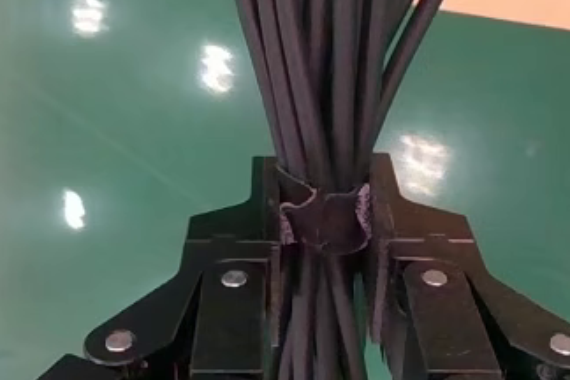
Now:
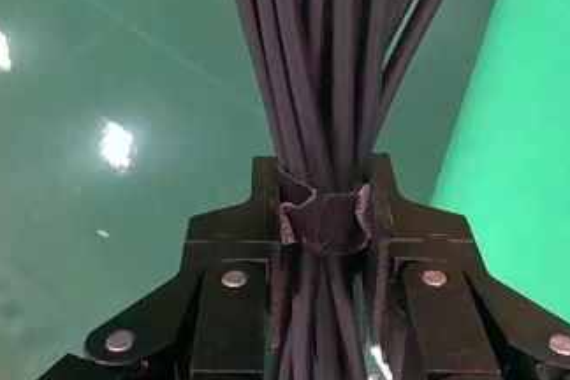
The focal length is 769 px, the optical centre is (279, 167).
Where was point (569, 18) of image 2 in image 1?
out of view
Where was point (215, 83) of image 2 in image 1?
hidden
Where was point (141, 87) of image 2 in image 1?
hidden
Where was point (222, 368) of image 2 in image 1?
on the gripper
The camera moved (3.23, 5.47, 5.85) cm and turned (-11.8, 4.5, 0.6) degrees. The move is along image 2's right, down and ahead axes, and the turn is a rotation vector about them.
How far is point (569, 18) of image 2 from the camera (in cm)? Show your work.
In image 1: out of view, so can't triangulate
Estimated depth ≈ 37.6 cm
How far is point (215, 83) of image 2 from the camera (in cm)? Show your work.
In image 1: hidden, so can't triangulate
Estimated depth ≈ 57.1 cm
